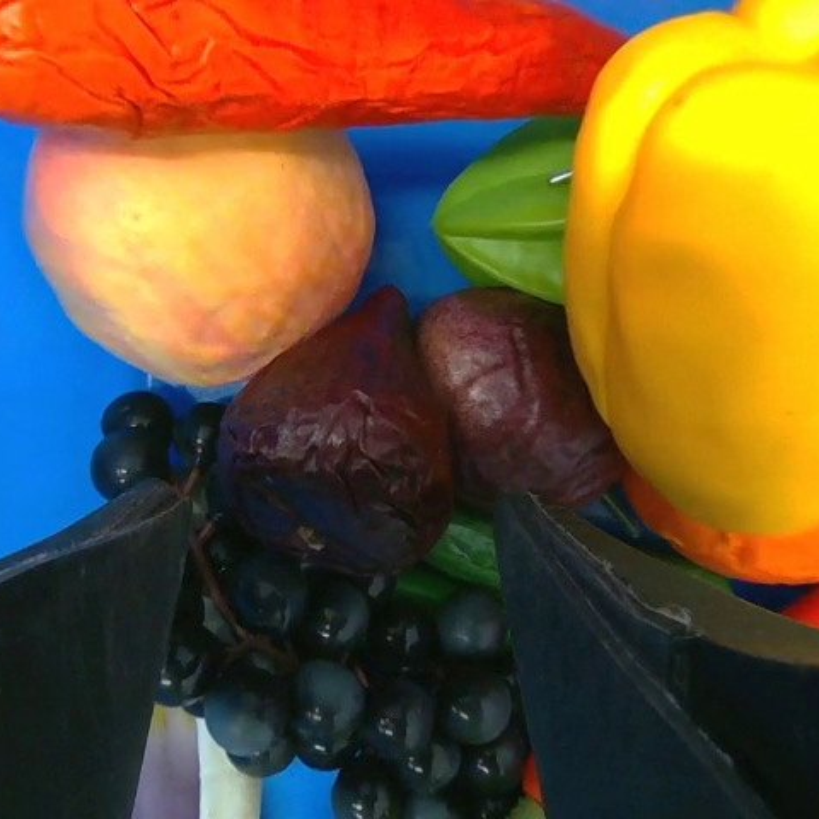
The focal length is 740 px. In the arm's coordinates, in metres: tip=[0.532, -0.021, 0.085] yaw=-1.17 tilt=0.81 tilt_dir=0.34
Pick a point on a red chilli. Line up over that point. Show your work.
Red chilli: at (265, 60)
Where the gripper would land: (338, 496)
Offset right in the image: about -0.014 m
Offset up in the image: about 0.073 m
Image right, in the arm's axes = (cos(yaw), sin(yaw)) = (cos(-1.17), sin(-1.17)) = (0.390, -0.921)
Image up, in the arm's axes = (-sin(yaw), cos(yaw)) = (0.921, 0.390)
Move = offset right * image right + offset up * image up = -0.014 * (0.390, -0.921) + 0.073 * (0.921, 0.390) = (0.062, 0.041) m
New position = tip + move = (0.532, -0.021) + (0.062, 0.041) = (0.594, 0.020) m
Length of the move = sqrt(0.062^2 + 0.041^2) = 0.074 m
Lined up to begin with (within 0.02 m)? 0.074 >= 0.02, so no
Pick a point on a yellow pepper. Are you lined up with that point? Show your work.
Yellow pepper: at (811, 256)
Where the gripper would land: (338, 496)
Offset right in the image: about 0.059 m
Offset up in the image: about 0.041 m
Image right, in the arm's axes = (cos(yaw), sin(yaw)) = (cos(-1.17), sin(-1.17)) = (0.390, -0.921)
Image up, in the arm's axes = (-sin(yaw), cos(yaw)) = (0.921, 0.390)
Move = offset right * image right + offset up * image up = 0.059 * (0.390, -0.921) + 0.041 * (0.921, 0.390) = (0.061, -0.038) m
New position = tip + move = (0.532, -0.021) + (0.061, -0.038) = (0.593, -0.059) m
Length of the move = sqrt(0.061^2 + (-0.038)^2) = 0.072 m
Lined up (within 0.02 m)? 0.072 >= 0.02, so no
